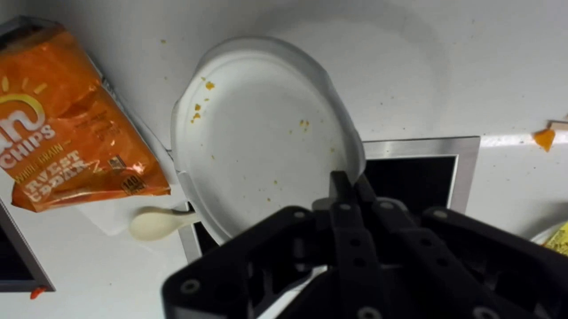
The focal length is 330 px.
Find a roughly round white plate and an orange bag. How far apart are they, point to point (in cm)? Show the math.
Roughly round white plate: at (265, 135), depth ≈ 19.7 cm
Orange bag: at (77, 158), depth ≈ 25.2 cm
Offset across the image ≈ 14.9 cm
Depth offset = 25.2 - 19.7 = 5.5 cm
Straight-line distance = sqrt(offset across the image^2 + depth offset^2) = sqrt(14.9^2 + 5.5^2) = 15.9 cm
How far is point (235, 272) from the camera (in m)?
0.09
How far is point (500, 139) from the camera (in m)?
0.28
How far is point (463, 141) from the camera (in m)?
0.28
